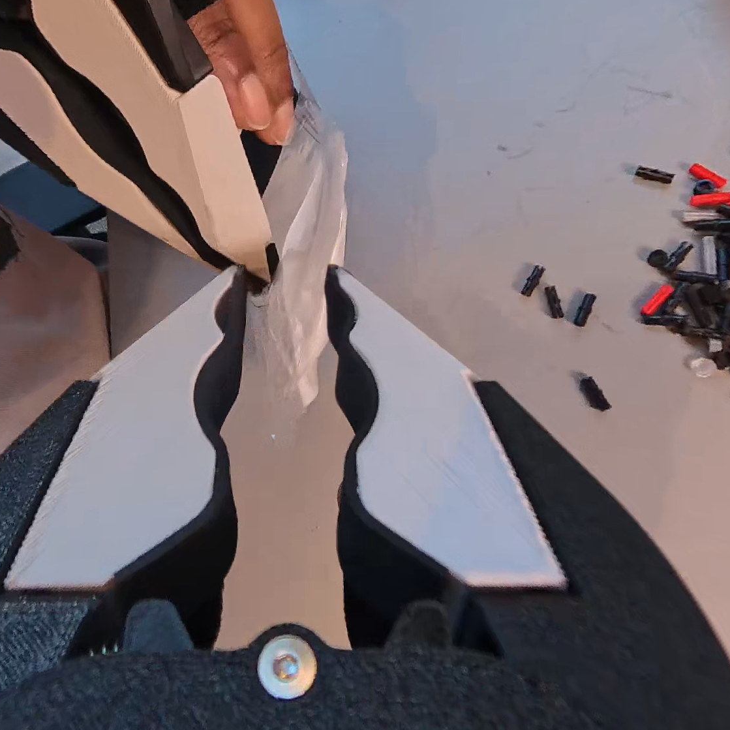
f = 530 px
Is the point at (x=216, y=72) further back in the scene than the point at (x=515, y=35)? nope
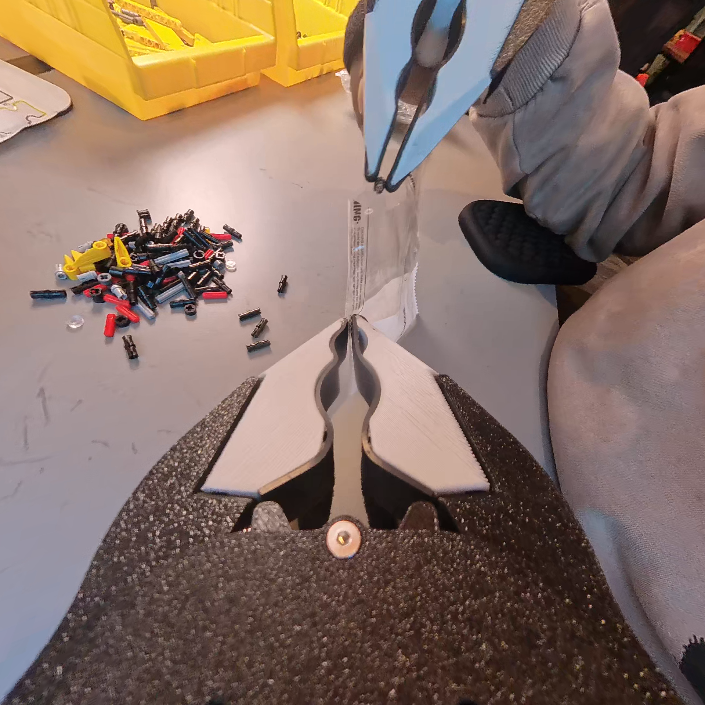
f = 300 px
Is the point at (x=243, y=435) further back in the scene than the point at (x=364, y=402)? nope
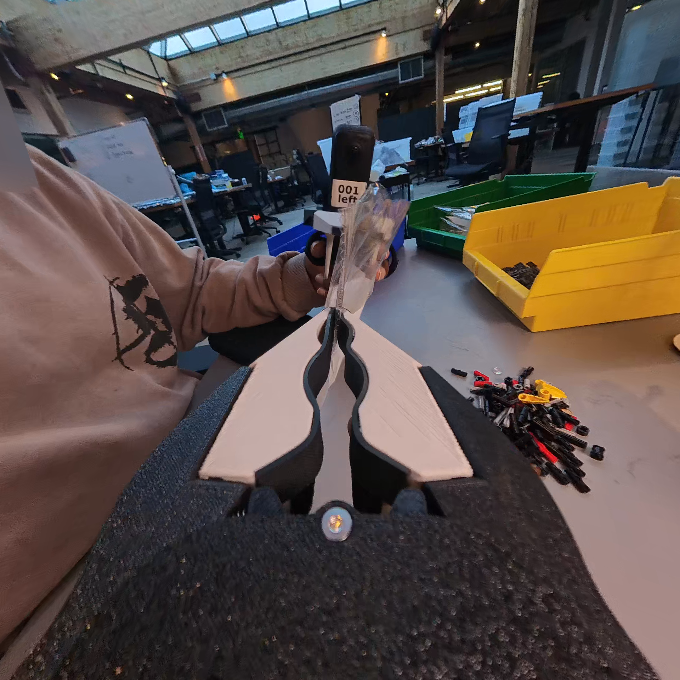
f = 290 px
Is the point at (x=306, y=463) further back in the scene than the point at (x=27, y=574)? nope
